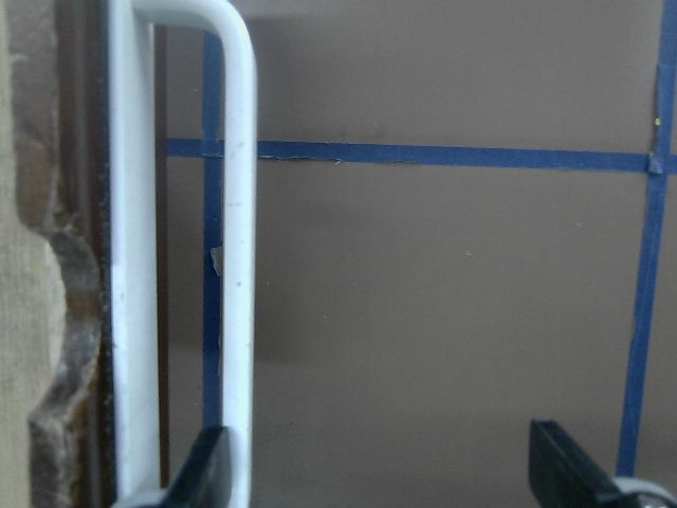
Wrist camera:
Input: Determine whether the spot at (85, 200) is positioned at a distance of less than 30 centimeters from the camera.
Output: yes
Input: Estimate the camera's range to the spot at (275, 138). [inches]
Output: about 10.5 inches
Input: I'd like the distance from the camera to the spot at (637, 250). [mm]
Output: about 262 millimeters
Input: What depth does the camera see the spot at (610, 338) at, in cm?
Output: about 26.8 centimeters
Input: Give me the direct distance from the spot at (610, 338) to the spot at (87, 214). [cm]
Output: about 26.3 centimeters
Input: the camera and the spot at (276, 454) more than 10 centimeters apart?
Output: yes
